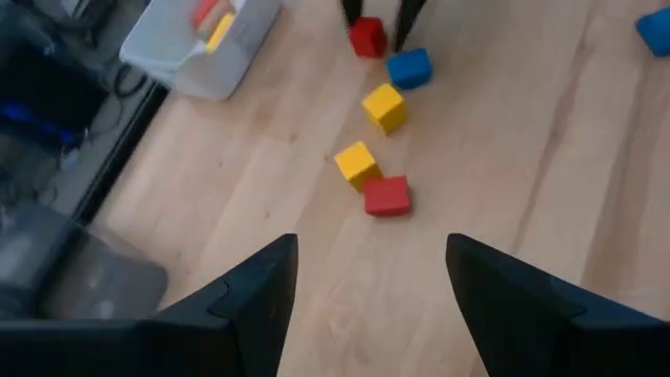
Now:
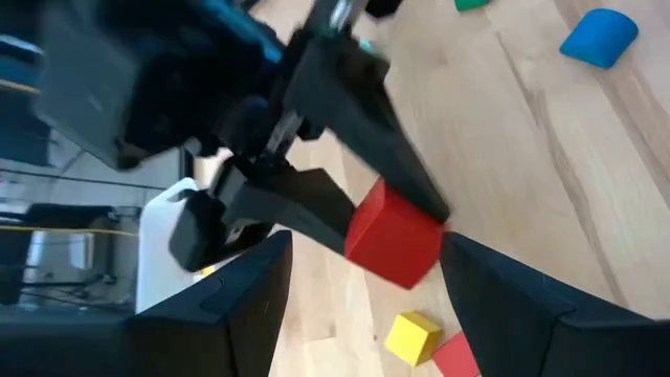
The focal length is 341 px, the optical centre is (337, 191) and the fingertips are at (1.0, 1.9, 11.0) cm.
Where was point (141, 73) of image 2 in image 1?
out of view
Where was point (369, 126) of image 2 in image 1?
out of view
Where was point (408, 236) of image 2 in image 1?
out of view
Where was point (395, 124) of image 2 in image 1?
out of view
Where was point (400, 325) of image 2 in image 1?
[357, 148]
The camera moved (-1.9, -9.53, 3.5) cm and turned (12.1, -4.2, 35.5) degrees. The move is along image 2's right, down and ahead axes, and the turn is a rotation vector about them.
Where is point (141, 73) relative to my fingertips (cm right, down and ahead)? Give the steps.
Match in image 1: out of view, so can't triangulate
Depth by eye ≈ 10.4 cm
Right of the camera = (x - centre x) × depth / focal length = (141 - 337) × 10.4 / 341 = -6.0 cm
Down from the camera = (y - centre y) × depth / focal length = (73 - 191) × 10.4 / 341 = -3.6 cm
From the fingertips = (right, down, depth) - fingertips = (-6.0, -3.6, 10.4) - (1.0, 1.9, 11.0) = (-7.0, -5.5, -0.6) cm
Would closing now pinch that exact spot? no
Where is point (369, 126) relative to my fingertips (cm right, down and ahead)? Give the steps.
Match in image 1: out of view, so can't triangulate
Depth by eye ≈ 12.8 cm
Right of the camera = (x - centre x) × depth / focal length = (369 - 337) × 12.8 / 341 = 1.2 cm
Down from the camera = (y - centre y) × depth / focal length = (126 - 191) × 12.8 / 341 = -2.4 cm
From the fingertips = (right, down, depth) - fingertips = (1.2, -2.4, 12.8) - (1.0, 1.9, 11.0) = (0.2, -4.3, 1.8) cm
Would closing now pinch that exact spot? no
